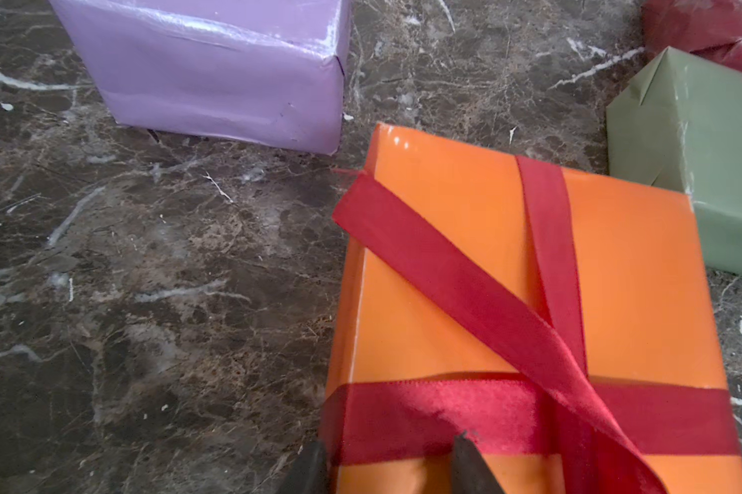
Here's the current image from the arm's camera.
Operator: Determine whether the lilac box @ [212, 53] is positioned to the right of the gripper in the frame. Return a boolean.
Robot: false
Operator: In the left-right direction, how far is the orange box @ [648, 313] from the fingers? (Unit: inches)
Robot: 3.7in to the right or so.
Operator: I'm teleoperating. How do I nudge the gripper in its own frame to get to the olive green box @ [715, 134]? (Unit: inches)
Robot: The fingertips will meet the olive green box @ [715, 134] after a gripper-frame move of 9.0in to the right, 2.4in up and 7.3in forward.
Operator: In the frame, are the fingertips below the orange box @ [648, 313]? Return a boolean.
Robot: True.
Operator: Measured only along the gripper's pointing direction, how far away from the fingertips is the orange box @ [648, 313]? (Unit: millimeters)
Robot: About 38mm along the axis.
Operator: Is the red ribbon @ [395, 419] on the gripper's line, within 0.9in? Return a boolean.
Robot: true
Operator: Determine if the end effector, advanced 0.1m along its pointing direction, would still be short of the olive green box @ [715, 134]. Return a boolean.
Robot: true
